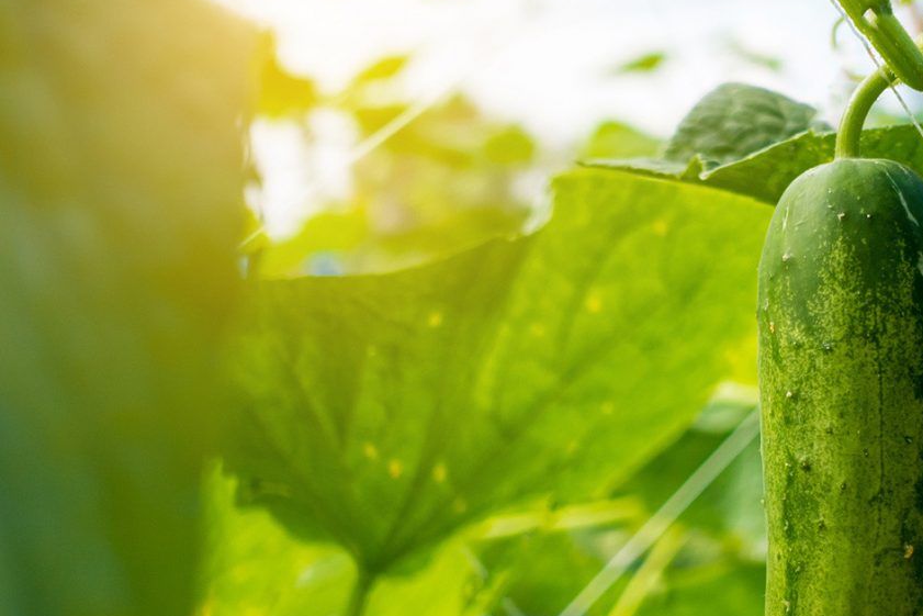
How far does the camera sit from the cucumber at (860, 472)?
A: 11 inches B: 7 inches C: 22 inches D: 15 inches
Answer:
D
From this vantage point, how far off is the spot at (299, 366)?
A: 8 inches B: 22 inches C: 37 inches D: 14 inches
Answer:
B
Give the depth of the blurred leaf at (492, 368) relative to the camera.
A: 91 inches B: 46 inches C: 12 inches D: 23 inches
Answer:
D
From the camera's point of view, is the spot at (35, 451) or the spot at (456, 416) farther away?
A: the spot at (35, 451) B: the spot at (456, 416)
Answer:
B
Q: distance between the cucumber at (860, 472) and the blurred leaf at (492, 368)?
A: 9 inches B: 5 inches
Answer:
A
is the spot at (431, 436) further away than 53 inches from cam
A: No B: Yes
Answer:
A
